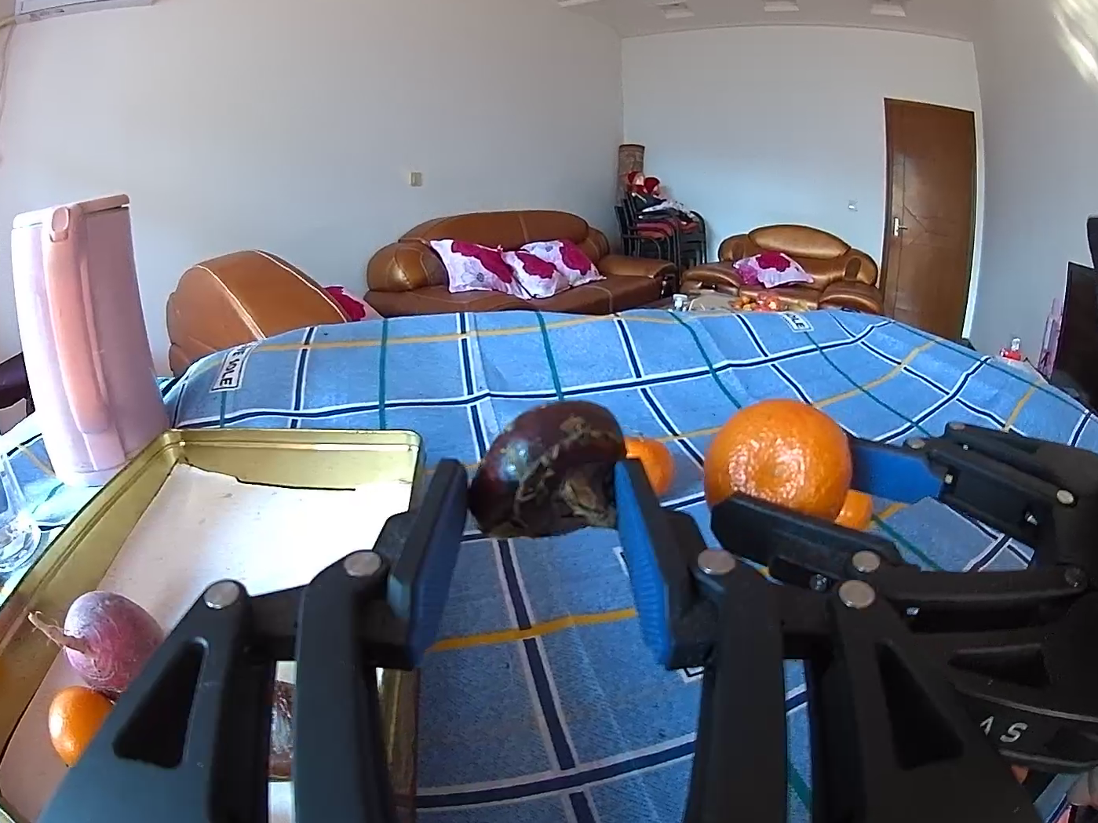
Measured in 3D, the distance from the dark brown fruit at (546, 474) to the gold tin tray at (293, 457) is 235mm.
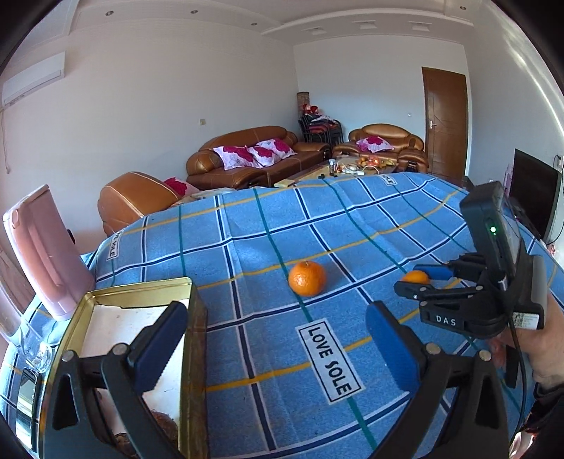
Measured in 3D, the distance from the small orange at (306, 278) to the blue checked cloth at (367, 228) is 183mm.
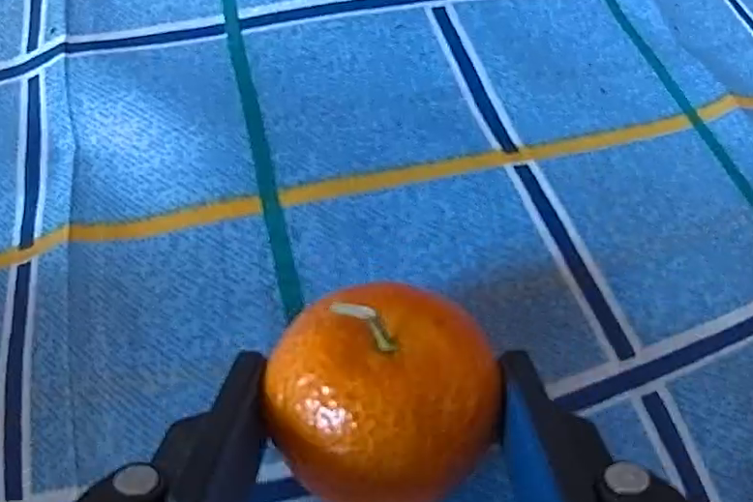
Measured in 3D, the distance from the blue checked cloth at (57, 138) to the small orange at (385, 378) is 144mm.
